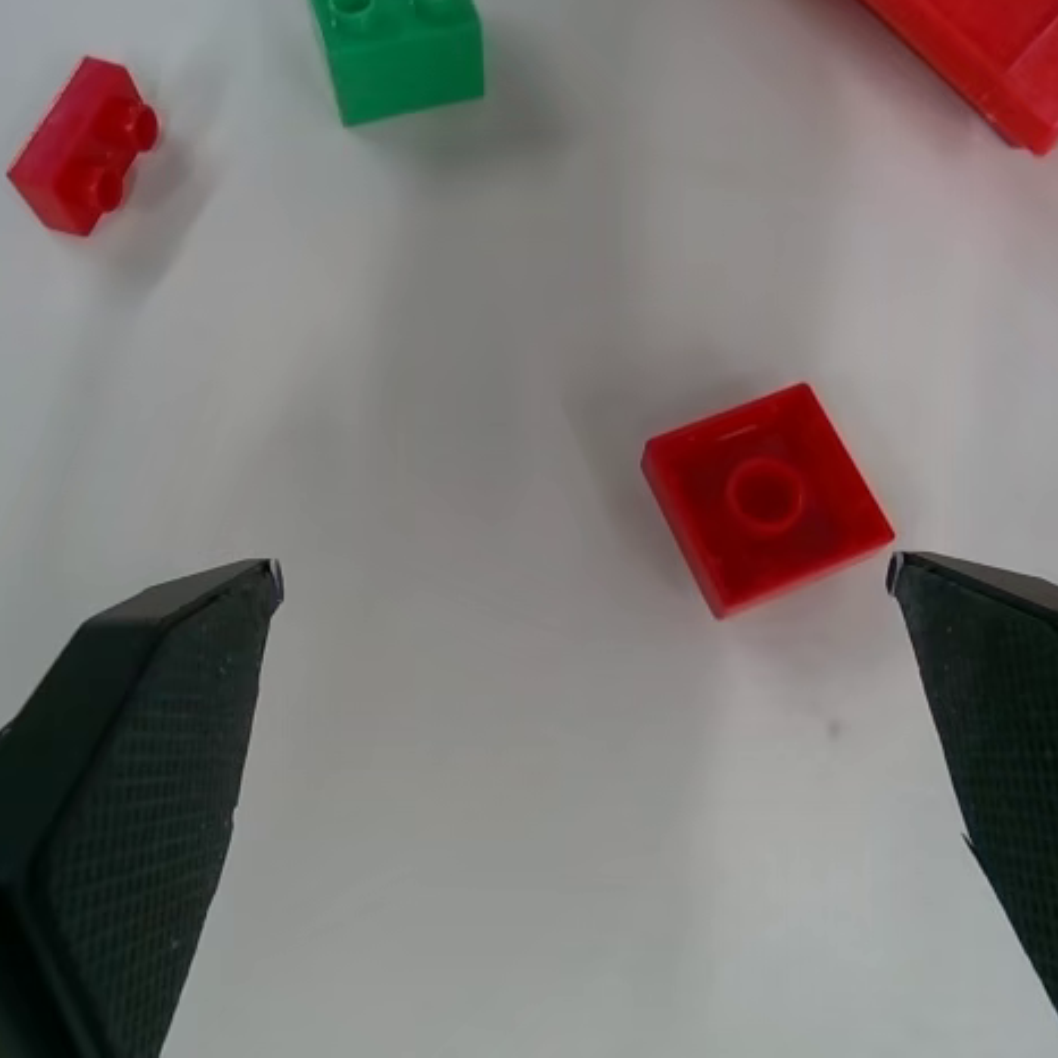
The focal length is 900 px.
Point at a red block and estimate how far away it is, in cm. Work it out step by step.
Position in the image: (766, 500)
Edges: (678, 537), (848, 452)
Span in the image = √((848 − 678)² + (537 − 452)²) = 190 px
Real span ≈ 3.4 cm
Distance from the camera = focal length × real span ÷ span in the image = 900 × 3.4 ÷ 190 = 16.1 cm
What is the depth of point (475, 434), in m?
0.18
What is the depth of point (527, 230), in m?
0.19
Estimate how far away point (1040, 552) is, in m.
0.16
